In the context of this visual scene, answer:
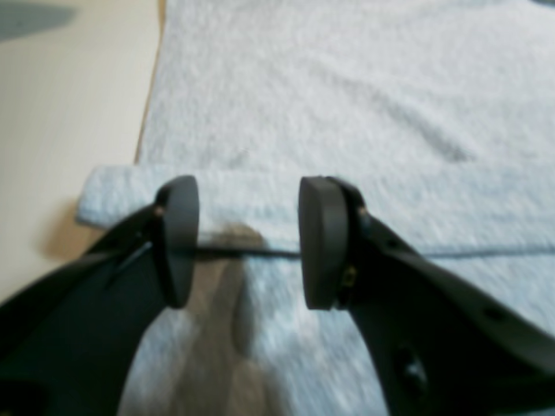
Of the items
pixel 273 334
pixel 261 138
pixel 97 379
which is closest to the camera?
pixel 97 379

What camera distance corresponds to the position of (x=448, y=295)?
0.06 metres

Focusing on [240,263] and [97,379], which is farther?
[240,263]

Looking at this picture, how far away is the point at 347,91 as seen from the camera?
223 mm

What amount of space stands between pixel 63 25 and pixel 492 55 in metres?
0.35

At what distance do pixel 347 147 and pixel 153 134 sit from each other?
0.405 feet

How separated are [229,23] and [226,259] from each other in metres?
0.21

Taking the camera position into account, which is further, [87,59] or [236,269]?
[87,59]

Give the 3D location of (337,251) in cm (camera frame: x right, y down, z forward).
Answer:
(1.6, 1.2, 8.7)

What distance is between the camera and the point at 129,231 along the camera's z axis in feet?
0.27

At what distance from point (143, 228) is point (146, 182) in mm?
88

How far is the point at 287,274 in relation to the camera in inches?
5.96

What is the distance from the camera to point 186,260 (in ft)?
0.34

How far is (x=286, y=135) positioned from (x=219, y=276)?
10.0 cm

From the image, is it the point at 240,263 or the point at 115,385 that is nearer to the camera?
the point at 115,385

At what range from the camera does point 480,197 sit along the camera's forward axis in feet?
0.58

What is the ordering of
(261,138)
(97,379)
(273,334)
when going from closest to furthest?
(97,379) < (273,334) < (261,138)

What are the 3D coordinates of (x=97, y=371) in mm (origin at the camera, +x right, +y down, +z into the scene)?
(-40, 36, 66)

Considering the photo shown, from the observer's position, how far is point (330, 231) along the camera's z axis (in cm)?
8.6

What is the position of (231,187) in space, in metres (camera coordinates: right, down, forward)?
(-0.026, -0.012, 0.177)

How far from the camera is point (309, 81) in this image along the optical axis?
22.9cm

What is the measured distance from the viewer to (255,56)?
0.797 feet

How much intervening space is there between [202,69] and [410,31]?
0.17 m
